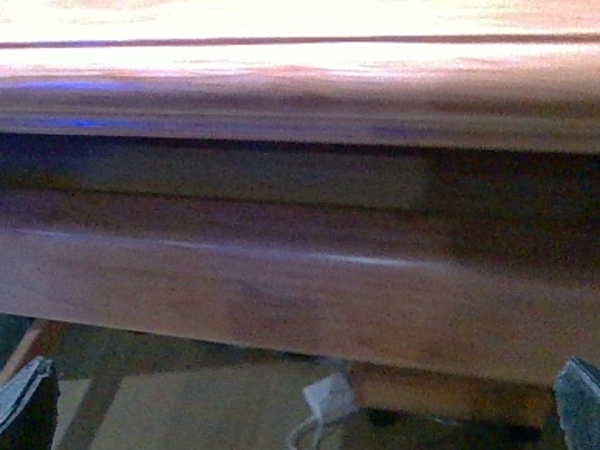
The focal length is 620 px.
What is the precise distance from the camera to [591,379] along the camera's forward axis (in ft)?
0.317

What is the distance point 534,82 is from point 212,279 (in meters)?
0.108

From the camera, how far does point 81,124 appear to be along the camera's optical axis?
15.9 cm

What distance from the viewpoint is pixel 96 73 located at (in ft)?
0.501

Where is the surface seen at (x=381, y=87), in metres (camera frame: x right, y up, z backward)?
(0.018, 0.030, -0.139)

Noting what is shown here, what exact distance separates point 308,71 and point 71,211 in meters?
0.102

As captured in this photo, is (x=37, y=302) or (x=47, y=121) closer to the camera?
(x=47, y=121)

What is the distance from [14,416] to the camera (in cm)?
8.0

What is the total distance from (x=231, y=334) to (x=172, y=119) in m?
0.085

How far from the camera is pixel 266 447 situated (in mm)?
995

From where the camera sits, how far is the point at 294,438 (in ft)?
3.303

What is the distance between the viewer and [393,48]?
0.473ft

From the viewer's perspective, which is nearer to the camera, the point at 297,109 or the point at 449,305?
the point at 297,109

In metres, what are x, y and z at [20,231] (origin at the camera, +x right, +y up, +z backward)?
(-0.093, -0.002, -0.199)

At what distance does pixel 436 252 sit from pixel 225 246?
2.43 inches

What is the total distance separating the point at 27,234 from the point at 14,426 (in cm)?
13.1

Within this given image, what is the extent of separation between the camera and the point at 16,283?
213 mm

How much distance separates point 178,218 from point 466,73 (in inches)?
3.88

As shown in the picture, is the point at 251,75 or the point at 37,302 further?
the point at 37,302

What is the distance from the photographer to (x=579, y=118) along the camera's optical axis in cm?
13.4

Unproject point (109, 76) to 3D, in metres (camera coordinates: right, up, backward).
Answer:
(-0.048, 0.037, -0.152)
